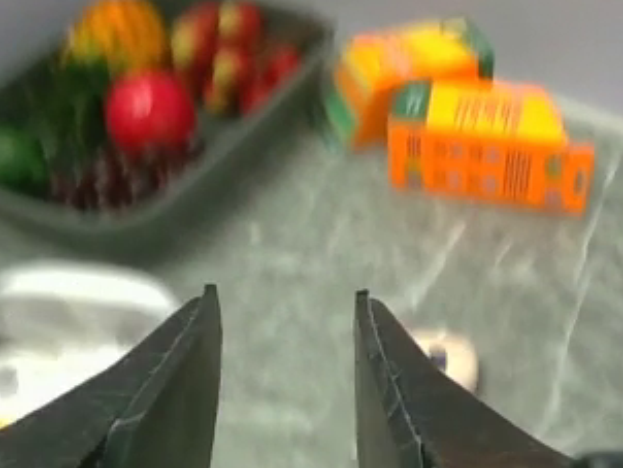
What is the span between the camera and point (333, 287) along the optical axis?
623 mm

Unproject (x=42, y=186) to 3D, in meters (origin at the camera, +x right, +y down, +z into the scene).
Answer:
(-0.229, -0.040, 0.689)

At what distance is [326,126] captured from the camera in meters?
0.764

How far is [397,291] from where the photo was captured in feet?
2.024

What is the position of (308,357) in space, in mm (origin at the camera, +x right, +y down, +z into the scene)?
(-2, 87, 578)

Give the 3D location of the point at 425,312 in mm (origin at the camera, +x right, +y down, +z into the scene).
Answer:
(84, 58, 600)

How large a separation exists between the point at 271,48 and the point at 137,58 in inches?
4.95

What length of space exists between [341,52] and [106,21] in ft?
0.736

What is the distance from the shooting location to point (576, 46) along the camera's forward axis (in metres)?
0.748

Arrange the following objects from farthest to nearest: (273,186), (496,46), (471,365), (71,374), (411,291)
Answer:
(496,46)
(273,186)
(411,291)
(471,365)
(71,374)

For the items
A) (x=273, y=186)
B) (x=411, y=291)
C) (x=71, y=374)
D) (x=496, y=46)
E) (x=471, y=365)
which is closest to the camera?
(x=71, y=374)

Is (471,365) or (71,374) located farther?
(471,365)

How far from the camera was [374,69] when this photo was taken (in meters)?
0.718

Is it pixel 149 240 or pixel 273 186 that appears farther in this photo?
pixel 273 186

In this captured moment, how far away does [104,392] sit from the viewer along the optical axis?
0.321ft

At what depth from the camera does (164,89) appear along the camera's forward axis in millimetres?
704

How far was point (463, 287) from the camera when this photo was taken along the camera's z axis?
61.5cm

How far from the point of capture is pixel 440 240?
25.72 inches

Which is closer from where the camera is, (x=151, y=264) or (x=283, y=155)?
(x=151, y=264)

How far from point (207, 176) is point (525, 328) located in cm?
27.0

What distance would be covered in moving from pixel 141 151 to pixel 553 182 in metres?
0.339

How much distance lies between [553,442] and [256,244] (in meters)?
0.276

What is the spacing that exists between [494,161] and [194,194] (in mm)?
240
